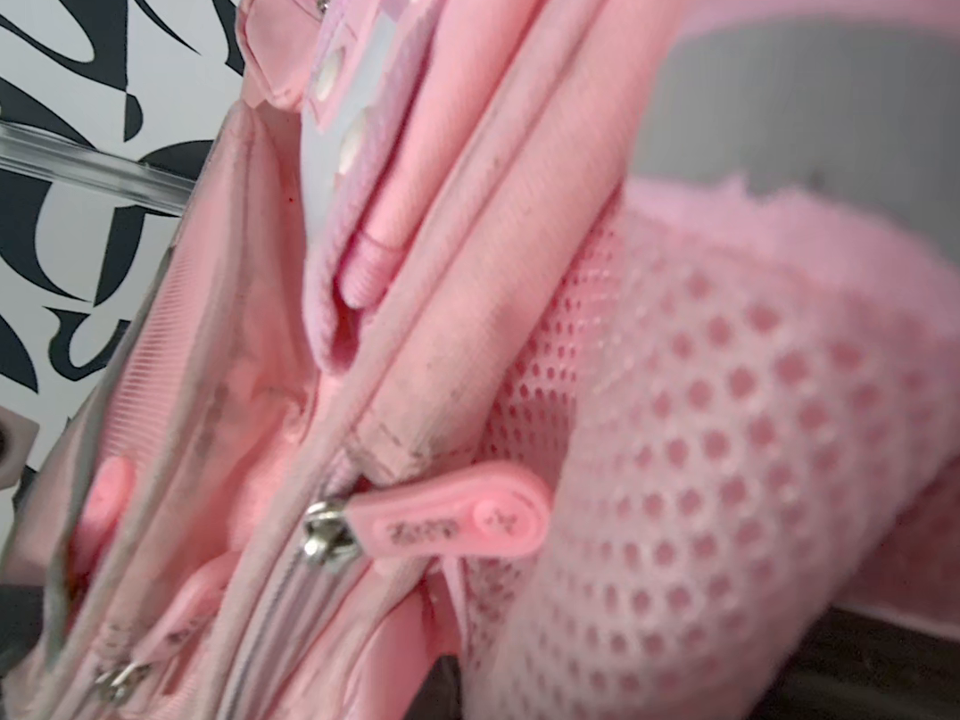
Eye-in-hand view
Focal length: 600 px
<question>For alignment with the bag at pixel (444, 349), how should the TCP move sideways and vertically in the tool frame in mm?</question>
<answer>left by 15 mm, up by 49 mm</answer>
<question>How far do the fingertips need to slide left or right to match up with the zip slider at pixel (355, 527) in mm?</question>
<answer>left by 31 mm</answer>
<question>tcp to the zip slider at pixel (355, 527) along the approach axis, how far
I need it in mm.</question>
<answer>10 mm</answer>
<question>How far ahead, along the approach direction, is the bag at pixel (444, 349) from the gripper fingers in mm?</question>
<answer>13 mm</answer>
